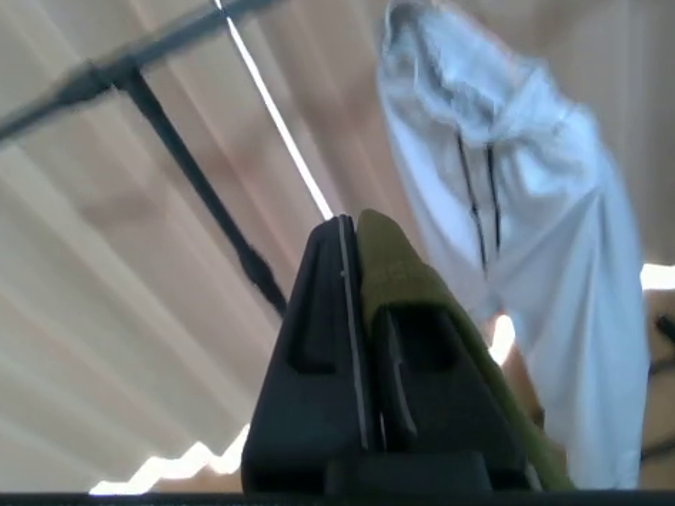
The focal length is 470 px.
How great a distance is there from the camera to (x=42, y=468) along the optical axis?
124.0 centimetres

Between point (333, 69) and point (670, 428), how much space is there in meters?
1.026

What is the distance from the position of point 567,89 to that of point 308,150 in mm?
486

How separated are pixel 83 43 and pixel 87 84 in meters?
0.402

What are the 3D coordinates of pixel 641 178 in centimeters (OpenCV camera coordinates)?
(63.8, -15.6, 100.1)

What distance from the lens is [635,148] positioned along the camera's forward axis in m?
0.955

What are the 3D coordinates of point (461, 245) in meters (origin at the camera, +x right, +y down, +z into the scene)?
(0.176, -0.010, 0.672)

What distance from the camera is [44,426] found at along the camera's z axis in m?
1.154

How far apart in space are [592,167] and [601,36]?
0.555 metres

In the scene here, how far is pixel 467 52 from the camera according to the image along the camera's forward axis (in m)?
0.504

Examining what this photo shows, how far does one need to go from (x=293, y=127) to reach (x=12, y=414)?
98.1 centimetres

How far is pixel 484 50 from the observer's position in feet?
1.615

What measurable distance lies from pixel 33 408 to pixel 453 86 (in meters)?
1.195

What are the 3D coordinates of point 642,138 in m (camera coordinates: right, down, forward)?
(0.604, -0.226, 0.942)

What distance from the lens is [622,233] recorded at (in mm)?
432

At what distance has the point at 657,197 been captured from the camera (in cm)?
103.6

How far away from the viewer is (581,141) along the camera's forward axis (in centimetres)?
39.2

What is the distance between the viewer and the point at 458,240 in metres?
0.672
